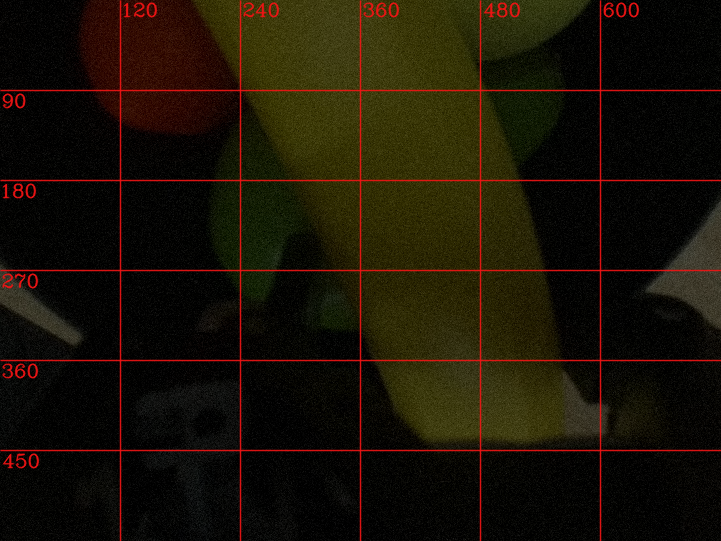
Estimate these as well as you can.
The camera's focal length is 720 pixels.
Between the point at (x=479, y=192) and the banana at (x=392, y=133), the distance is 2 centimetres.
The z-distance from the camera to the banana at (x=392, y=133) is 13 centimetres.
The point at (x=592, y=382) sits 14 centimetres from the camera.
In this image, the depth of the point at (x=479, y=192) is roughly 13 centimetres.
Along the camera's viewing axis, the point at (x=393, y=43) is 12 centimetres out.
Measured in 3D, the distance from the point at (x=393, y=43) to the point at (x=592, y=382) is 7 centimetres.
